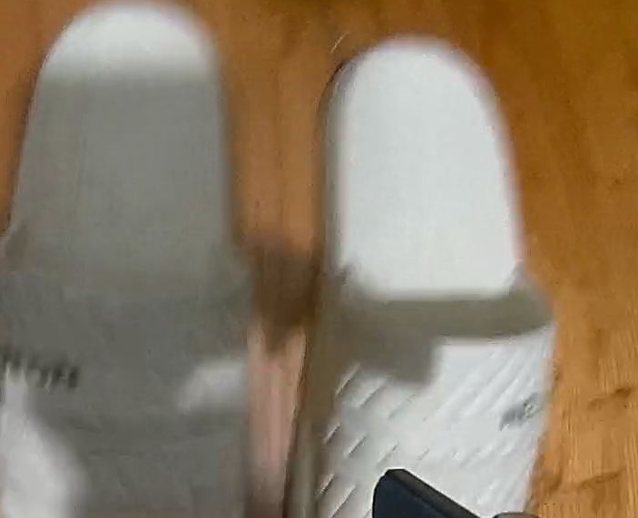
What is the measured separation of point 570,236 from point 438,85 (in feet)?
0.37

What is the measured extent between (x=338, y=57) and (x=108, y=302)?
6.71 inches

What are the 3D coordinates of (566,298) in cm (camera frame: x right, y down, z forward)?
(13.6, 1.9, 35.0)

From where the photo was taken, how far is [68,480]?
25.0cm

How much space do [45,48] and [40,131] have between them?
0.06 m

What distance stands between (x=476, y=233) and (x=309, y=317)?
8.7 cm

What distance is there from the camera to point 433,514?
10.5 cm

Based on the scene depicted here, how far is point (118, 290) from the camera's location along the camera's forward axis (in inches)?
10.04

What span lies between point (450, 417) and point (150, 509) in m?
0.13

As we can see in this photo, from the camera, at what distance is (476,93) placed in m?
0.32

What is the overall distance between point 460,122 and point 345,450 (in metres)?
0.16

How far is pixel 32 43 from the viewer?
0.29 m

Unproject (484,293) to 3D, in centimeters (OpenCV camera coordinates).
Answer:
(7.5, 1.4, 30.0)

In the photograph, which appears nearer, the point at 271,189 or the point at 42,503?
the point at 42,503

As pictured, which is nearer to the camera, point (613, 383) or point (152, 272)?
point (152, 272)

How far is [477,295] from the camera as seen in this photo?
0.980ft

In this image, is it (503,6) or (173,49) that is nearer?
(173,49)

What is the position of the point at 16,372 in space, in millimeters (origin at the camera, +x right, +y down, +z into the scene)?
(-118, 44, 244)

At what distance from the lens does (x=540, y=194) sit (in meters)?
0.35

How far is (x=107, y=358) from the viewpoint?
0.823 ft

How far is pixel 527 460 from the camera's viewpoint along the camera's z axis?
27.2cm
